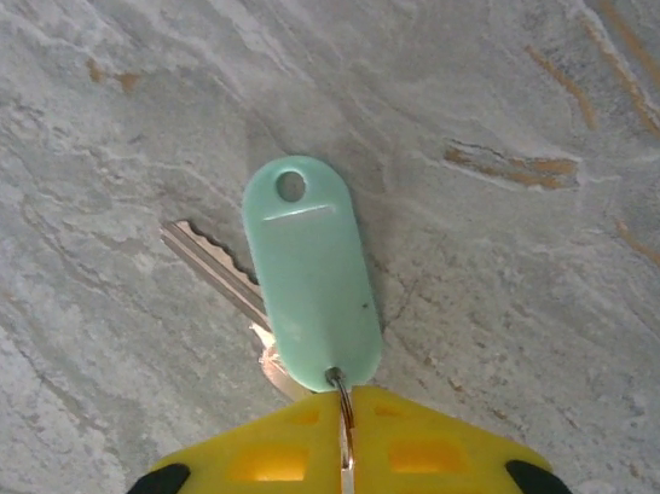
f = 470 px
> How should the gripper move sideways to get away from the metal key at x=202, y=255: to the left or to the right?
right
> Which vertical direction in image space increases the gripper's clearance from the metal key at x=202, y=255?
down
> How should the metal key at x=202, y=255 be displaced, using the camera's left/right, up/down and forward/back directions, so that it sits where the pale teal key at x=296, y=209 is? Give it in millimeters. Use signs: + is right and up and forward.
(21, 9, -10)
